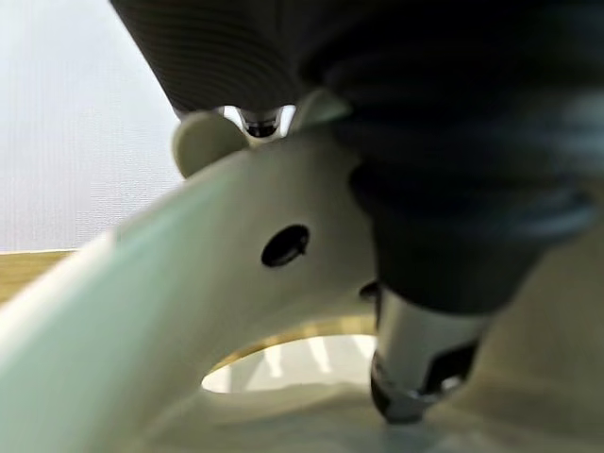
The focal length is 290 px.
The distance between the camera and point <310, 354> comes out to 129 mm.
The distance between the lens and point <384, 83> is 49 mm.
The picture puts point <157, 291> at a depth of 70 mm.
